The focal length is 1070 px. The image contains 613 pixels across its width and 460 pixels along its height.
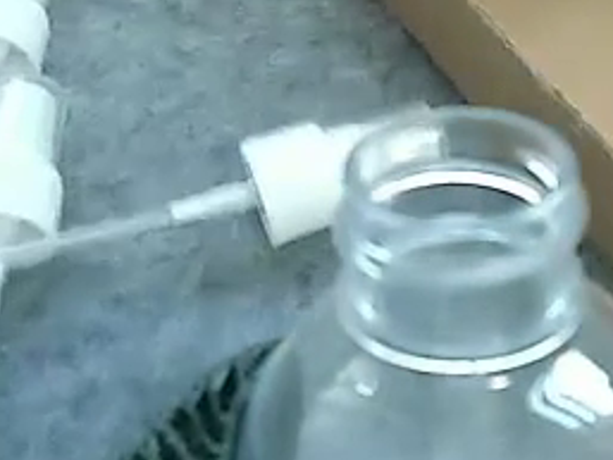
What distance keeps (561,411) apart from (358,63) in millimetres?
170

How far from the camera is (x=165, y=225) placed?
23.8 centimetres

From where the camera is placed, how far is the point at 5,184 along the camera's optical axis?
9.00 inches

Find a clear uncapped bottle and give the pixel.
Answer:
[463, 282]

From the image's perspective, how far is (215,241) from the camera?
237 millimetres

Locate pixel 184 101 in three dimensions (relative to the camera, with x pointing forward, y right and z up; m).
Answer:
(0.259, -0.029, 0.031)

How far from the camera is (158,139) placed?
254mm

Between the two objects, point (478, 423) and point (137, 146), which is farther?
point (137, 146)

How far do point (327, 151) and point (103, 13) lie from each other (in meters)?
0.087

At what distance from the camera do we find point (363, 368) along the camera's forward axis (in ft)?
0.345

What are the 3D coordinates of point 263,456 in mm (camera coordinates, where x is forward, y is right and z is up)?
(110, -4, -23)

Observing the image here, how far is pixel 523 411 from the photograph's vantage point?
0.100 metres

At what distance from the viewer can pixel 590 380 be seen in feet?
0.335

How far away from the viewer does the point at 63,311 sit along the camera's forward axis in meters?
0.232

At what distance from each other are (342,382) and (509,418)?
17 millimetres

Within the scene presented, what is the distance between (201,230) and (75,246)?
1.07 inches
